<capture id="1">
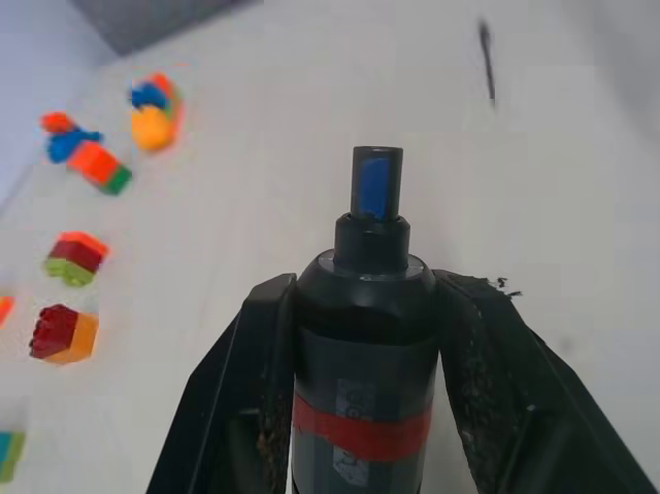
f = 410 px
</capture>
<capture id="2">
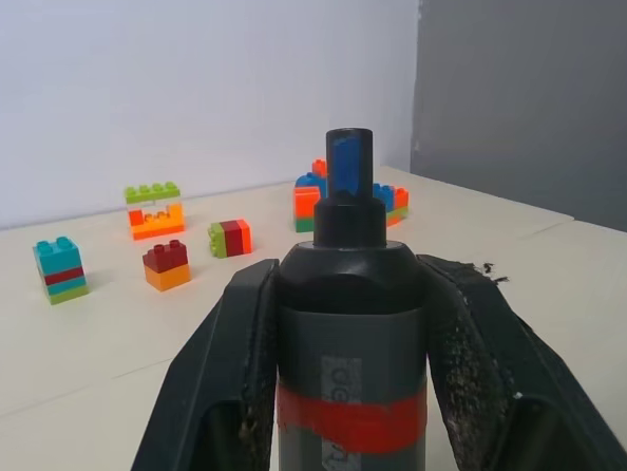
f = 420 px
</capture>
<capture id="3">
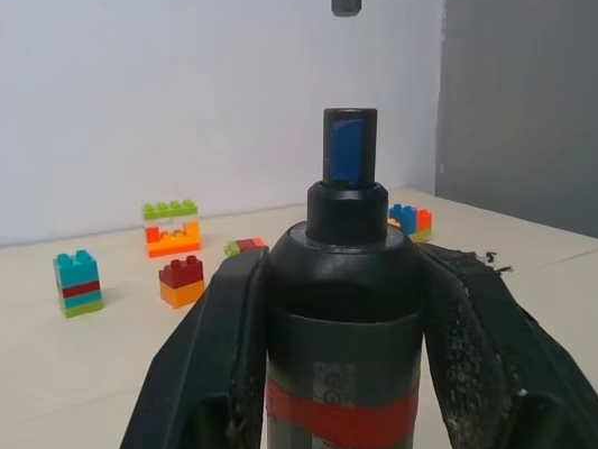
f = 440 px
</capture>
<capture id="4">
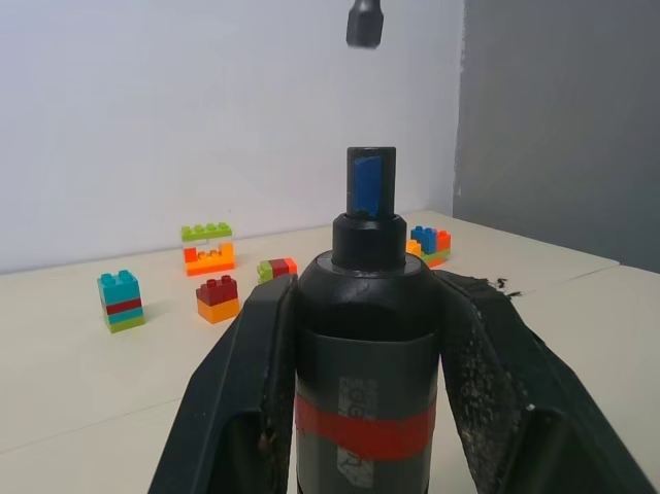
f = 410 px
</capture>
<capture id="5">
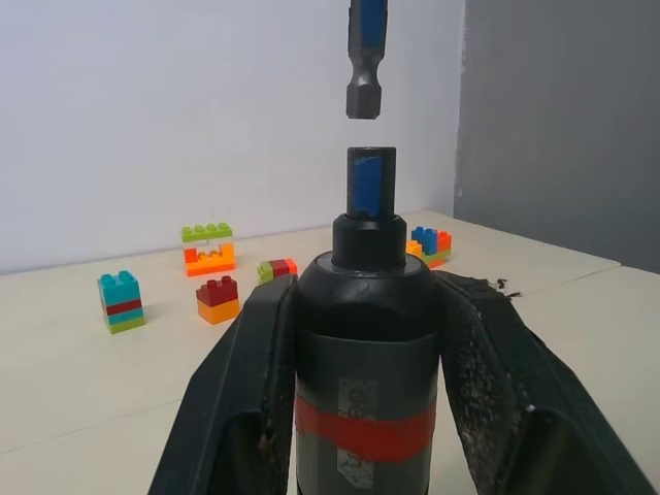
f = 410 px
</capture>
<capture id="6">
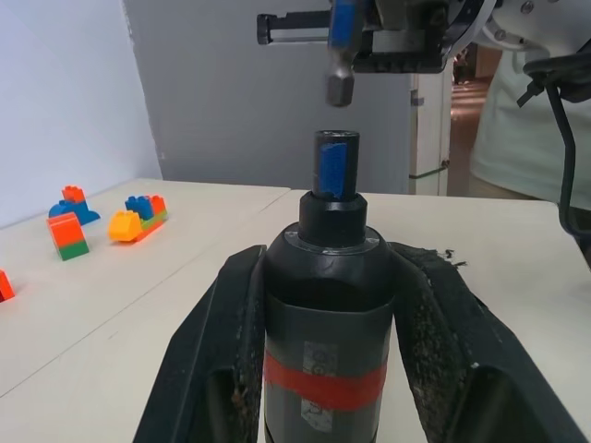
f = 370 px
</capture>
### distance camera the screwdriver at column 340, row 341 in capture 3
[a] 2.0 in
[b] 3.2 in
[b] 3.2 in

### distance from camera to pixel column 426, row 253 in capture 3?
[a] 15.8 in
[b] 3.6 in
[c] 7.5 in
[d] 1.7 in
[b] 3.6 in

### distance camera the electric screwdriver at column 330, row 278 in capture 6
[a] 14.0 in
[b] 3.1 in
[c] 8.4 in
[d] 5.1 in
[b] 3.1 in

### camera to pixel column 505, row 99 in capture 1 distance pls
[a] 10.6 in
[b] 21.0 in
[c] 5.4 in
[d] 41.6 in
[a] 10.6 in

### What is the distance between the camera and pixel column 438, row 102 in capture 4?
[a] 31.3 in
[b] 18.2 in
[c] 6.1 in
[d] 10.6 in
[a] 31.3 in

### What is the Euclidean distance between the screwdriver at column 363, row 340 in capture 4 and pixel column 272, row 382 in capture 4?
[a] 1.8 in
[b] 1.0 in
[b] 1.0 in

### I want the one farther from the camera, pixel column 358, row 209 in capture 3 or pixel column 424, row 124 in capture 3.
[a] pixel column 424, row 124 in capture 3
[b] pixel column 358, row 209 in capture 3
[a] pixel column 424, row 124 in capture 3

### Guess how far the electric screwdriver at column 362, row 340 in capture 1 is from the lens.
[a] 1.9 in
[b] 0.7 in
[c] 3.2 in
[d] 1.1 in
[c] 3.2 in

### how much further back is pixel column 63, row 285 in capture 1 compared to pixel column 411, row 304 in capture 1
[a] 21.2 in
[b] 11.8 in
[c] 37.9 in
[b] 11.8 in

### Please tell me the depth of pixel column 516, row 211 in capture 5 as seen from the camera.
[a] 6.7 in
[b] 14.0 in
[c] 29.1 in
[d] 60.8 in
[c] 29.1 in

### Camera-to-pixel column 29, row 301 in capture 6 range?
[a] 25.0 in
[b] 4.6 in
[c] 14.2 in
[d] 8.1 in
[c] 14.2 in

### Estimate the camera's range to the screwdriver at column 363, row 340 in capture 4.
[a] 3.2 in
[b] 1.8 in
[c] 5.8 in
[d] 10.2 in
[a] 3.2 in

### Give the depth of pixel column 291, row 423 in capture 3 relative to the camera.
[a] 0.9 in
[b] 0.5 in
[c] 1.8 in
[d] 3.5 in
[d] 3.5 in

